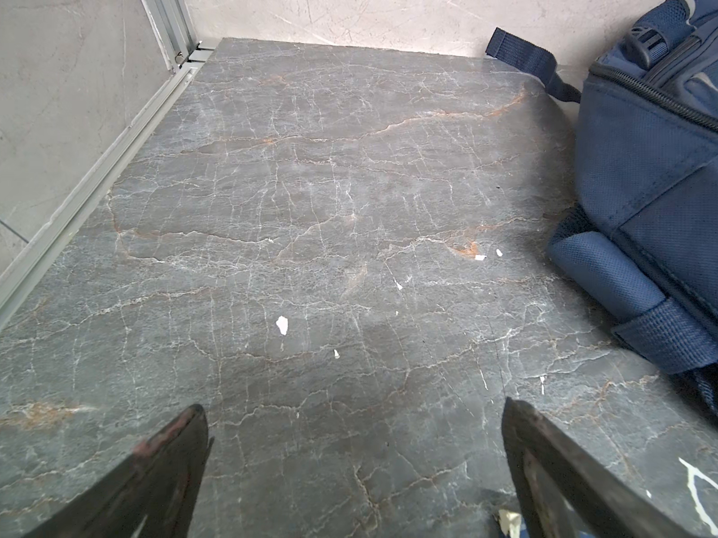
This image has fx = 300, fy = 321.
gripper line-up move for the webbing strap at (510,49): right 177 mm and up 132 mm
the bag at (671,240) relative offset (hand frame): right 144 mm, up 33 mm and forward 62 mm
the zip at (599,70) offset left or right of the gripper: right 160 mm
